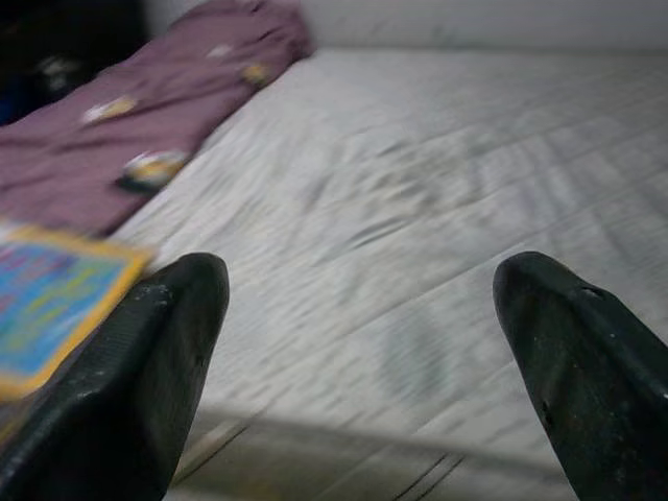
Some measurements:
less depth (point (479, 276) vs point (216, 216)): Point (479, 276)
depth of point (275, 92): 94.3 centimeters
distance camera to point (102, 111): 80.8 centimeters
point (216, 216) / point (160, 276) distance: 46.4 centimeters
